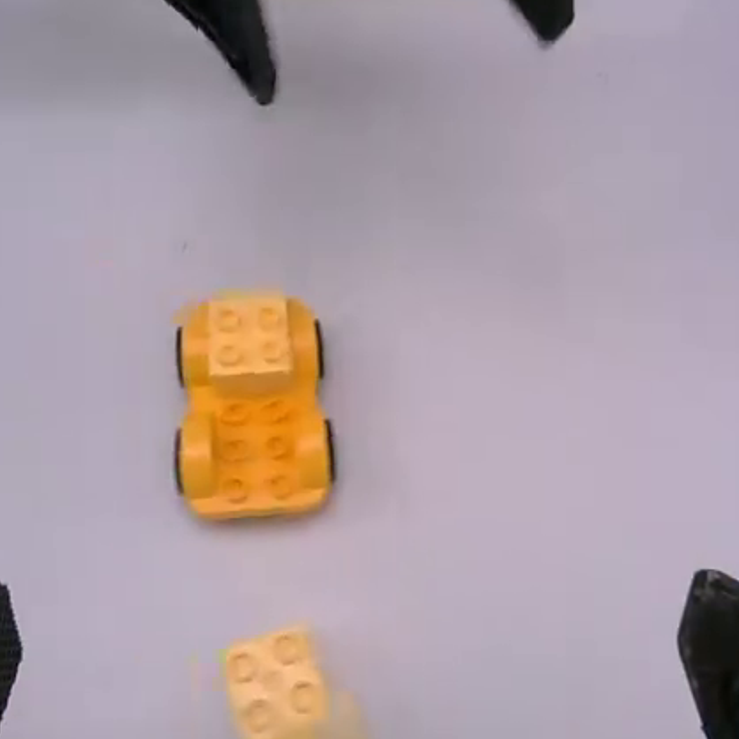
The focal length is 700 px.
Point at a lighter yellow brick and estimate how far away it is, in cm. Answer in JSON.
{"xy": [248, 343], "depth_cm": 27.1}
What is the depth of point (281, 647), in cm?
23.7
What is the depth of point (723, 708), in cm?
8.5
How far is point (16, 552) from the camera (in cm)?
26.5
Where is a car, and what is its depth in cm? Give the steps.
Location: (255, 460)
Edge pixels: (253, 292), (253, 517)
Span in the image = 517 - 292 = 225 px
Actual span ≈ 8.9 cm
Depth = focal length × actual span / span in the image = 700 × 8.9 / 225 = 27.7 cm
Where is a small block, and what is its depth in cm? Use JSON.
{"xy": [278, 690], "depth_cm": 22.9}
